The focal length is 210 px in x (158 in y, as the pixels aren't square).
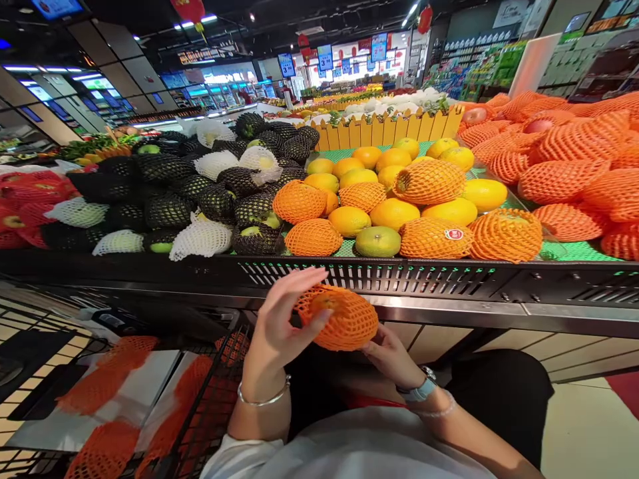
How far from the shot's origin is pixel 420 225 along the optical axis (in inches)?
12.03

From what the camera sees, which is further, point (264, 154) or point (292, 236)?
point (264, 154)

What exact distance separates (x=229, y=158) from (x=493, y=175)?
602 millimetres

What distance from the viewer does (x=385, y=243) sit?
1.023ft

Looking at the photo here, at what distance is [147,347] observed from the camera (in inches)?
22.97

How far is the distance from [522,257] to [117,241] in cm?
70.2

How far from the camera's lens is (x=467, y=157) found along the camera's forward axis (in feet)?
1.535

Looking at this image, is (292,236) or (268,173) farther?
(268,173)

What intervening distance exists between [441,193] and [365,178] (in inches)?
7.80

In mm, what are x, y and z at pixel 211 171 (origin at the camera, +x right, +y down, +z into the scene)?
(-239, -201, 474)

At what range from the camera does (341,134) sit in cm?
71.7

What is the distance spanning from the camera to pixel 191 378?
558mm

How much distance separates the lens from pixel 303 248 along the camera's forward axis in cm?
34.2

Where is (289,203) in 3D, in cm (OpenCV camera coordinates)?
(-5.0, -7.8, 35.2)

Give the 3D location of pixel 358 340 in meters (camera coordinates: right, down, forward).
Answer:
(0.044, 0.153, 0.234)

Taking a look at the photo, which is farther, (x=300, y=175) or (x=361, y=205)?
(x=300, y=175)

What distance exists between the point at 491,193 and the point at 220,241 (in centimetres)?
50.0

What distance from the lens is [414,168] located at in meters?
0.318

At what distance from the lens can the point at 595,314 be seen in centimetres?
34.3

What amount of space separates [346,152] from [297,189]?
0.350m

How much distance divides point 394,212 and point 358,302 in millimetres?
214
